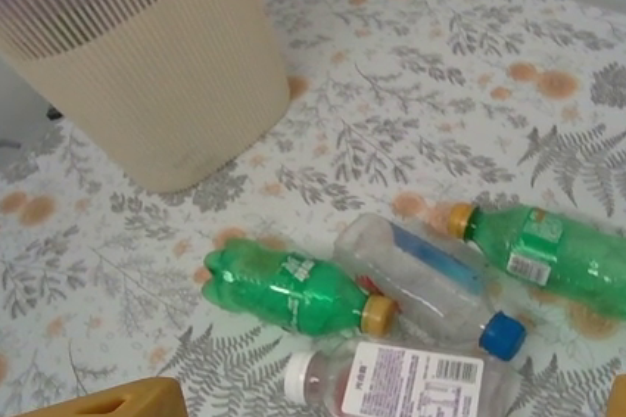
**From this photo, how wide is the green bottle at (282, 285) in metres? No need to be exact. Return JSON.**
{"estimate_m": 0.06}

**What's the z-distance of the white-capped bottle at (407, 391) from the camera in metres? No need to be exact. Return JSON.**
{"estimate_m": 0.40}

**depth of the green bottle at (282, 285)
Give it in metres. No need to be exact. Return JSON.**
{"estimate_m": 0.45}

